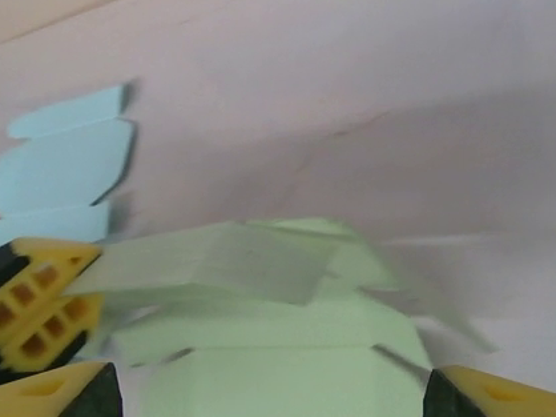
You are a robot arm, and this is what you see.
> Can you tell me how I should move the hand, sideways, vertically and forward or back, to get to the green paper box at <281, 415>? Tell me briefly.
Looks like 0.8 cm to the right, 20.0 cm down and 16.8 cm forward.
